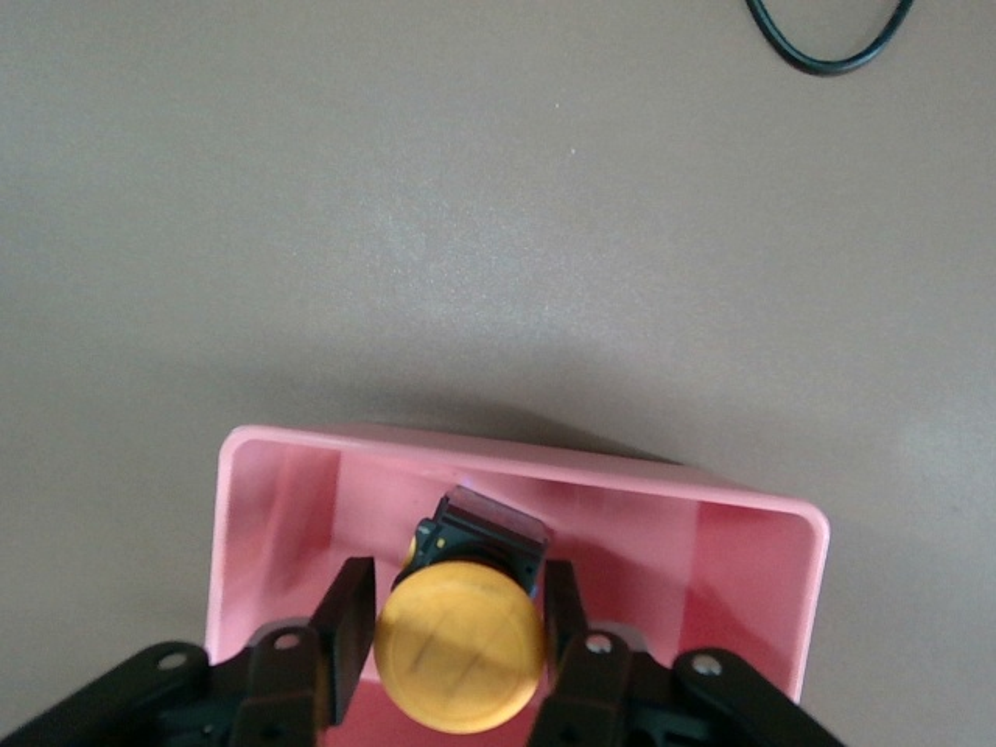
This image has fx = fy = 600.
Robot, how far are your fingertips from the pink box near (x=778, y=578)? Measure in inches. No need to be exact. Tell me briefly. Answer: The pink box near (x=778, y=578) is located 3 inches from the end effector's fingertips.
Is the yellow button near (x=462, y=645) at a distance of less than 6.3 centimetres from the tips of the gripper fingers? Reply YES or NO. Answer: YES
